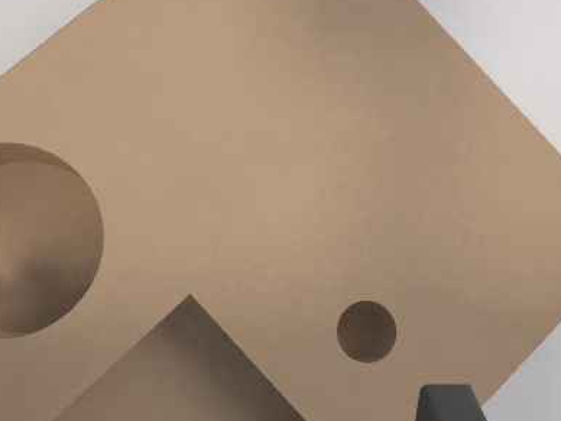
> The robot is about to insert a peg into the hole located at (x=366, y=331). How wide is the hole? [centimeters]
1.1
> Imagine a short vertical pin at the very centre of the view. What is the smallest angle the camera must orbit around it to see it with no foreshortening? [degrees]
78
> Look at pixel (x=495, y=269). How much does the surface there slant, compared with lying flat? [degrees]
0
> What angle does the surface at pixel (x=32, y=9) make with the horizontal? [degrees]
0
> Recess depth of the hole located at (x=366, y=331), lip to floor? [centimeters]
0.8
